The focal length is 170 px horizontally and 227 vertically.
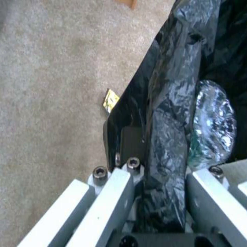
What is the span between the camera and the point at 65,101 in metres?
0.562

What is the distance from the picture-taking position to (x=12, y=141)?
19.13 inches

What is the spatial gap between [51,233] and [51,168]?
1.578 ft

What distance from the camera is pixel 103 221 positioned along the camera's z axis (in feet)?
0.211

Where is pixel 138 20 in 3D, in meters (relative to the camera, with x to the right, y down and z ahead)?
(0.072, -0.355, 0.758)

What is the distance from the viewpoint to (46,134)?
1.702 ft

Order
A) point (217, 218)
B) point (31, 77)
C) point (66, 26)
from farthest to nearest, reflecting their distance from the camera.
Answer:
point (66, 26) > point (31, 77) > point (217, 218)

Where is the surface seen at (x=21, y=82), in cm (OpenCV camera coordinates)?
(-32.0, -9.7, 53.3)

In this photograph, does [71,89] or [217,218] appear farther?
[71,89]

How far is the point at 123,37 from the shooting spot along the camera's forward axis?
707 millimetres

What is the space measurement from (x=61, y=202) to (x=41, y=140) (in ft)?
1.602

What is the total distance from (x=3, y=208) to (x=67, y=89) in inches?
12.22

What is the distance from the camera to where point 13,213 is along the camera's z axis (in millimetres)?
445

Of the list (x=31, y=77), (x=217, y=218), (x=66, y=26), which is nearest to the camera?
(x=217, y=218)

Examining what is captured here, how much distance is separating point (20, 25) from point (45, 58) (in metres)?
0.119

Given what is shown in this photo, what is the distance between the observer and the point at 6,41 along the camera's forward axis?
1.797 feet

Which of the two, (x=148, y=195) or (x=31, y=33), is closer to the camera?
(x=148, y=195)

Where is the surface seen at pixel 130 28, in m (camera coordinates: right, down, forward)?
(0.031, -0.314, 0.730)

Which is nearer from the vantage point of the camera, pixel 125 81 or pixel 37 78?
pixel 37 78

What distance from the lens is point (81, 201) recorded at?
7.6 cm

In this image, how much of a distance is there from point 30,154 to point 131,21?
57.1 centimetres

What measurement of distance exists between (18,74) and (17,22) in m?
0.148

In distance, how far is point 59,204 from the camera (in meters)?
0.073
